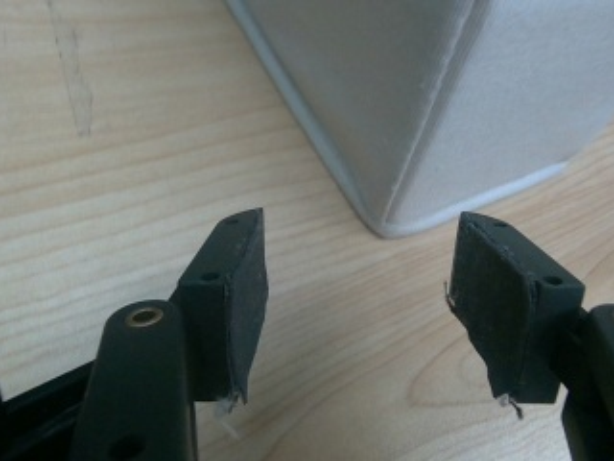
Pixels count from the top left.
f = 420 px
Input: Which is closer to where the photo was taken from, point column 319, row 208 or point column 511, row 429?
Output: point column 511, row 429
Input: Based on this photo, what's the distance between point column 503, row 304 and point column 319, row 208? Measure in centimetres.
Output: 9.1
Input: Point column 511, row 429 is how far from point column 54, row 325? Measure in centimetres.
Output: 14.5
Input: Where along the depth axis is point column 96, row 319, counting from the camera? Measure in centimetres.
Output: 13.3
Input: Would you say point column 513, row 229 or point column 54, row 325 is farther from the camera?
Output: point column 54, row 325
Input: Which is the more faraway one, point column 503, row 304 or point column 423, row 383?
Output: point column 423, row 383
